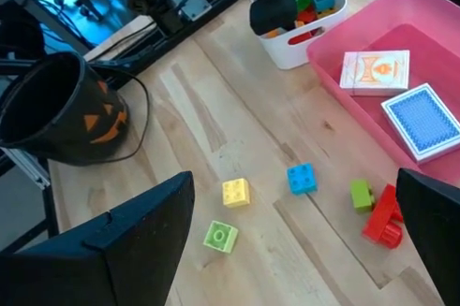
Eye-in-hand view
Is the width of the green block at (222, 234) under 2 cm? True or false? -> False
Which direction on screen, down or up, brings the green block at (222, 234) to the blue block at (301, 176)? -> Up
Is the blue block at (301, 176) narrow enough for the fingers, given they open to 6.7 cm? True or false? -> True
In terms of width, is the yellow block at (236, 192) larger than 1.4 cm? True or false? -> True
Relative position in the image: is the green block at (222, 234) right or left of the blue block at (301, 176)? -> Left
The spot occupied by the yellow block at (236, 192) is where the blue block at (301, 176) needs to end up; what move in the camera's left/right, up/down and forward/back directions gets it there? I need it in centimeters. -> Left by 8.5 cm; down by 2.4 cm; forward by 1.8 cm
